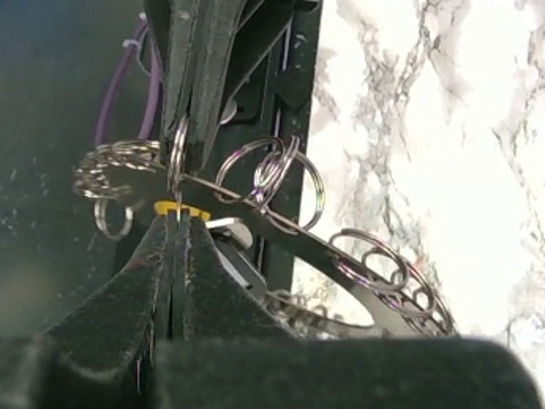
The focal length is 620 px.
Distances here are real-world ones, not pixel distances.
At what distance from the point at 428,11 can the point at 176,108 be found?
43.6cm

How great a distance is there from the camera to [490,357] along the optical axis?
36 mm

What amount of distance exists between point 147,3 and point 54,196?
41.2 cm

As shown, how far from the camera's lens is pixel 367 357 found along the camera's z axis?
0.04 metres

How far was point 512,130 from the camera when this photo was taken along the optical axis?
0.48m

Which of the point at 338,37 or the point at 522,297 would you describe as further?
the point at 338,37

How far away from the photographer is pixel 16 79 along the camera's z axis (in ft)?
2.12

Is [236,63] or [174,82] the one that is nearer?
[174,82]

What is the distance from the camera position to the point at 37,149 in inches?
23.49

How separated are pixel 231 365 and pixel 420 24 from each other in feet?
1.78

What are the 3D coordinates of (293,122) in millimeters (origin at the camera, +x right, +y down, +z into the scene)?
(17, -71, 537)

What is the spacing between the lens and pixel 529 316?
42.7 centimetres

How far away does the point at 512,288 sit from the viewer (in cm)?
43.6

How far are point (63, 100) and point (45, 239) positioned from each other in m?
0.15

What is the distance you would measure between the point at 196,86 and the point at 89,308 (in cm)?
8.1

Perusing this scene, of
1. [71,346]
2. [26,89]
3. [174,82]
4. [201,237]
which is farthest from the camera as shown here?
[26,89]

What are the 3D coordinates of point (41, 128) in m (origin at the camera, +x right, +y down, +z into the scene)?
(-0.234, -0.076, 0.606)

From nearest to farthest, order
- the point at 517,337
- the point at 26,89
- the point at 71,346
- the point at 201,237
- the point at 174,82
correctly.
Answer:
the point at 71,346 < the point at 201,237 < the point at 174,82 < the point at 517,337 < the point at 26,89

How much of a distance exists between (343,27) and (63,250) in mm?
320

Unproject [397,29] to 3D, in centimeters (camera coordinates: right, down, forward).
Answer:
(10.8, -15.3, 54.1)

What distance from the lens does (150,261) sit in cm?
11.4

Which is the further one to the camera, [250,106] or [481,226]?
[250,106]

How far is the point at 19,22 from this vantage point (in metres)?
0.68
